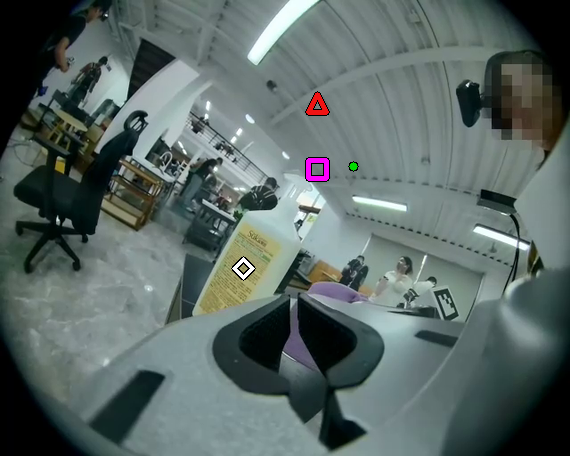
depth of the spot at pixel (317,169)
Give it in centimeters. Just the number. 329
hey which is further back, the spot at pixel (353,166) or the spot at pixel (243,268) spot at pixel (353,166)
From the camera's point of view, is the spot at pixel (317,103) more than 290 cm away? no
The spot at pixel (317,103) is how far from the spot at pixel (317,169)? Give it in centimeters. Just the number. 179
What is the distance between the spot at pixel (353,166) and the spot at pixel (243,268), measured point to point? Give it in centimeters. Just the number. 292
